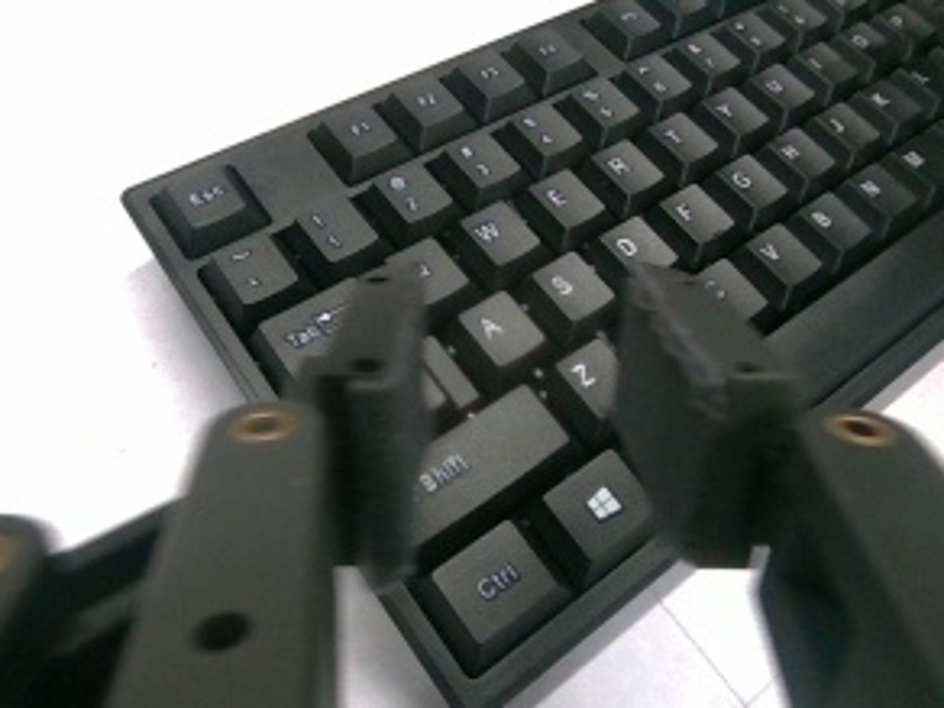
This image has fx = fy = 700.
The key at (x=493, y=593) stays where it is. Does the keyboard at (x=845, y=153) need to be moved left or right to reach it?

Left

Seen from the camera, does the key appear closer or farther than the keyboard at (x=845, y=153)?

Closer

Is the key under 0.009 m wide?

Nope

